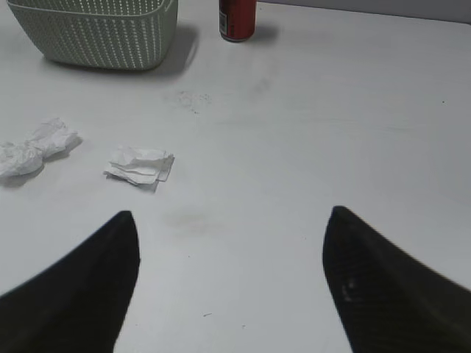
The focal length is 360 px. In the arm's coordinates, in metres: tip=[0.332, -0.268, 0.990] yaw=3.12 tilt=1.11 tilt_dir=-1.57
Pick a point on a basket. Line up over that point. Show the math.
Basket: pixel (96, 33)
Spot straight below the gripper: (242, 350)
Gap right in the image ≈ -0.137 m
Gap up in the image ≈ 0.281 m
Image right, in the arm's axes = (cos(yaw), sin(yaw)) = (cos(3.12), sin(3.12)) = (-1.000, 0.022)
Image up, in the arm's axes = (-sin(yaw), cos(yaw)) = (-0.022, -1.000)
Move = gap right · image right + gap up · image up = -0.137 · (-1.000, 0.022) + 0.281 · (-0.022, -1.000) = (0.131, -0.284) m
Goal = tip + move = (0.332, -0.268) + (0.131, -0.284) = (0.463, -0.552) m
Distance to move = √(0.131² + (-0.284)²) = 0.313 m
Already lined up (within 0.02 m)? 0.313 ≥ 0.02, so no
